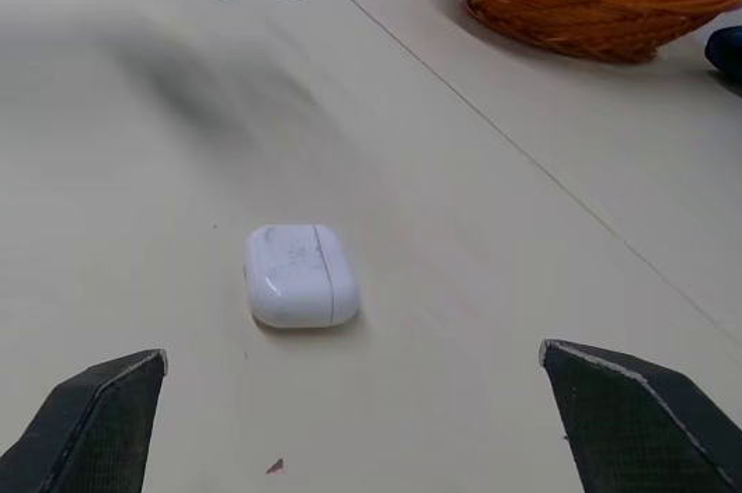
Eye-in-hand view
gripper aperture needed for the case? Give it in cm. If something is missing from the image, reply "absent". Just about 4.4 centimetres.
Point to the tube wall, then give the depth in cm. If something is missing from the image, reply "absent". absent
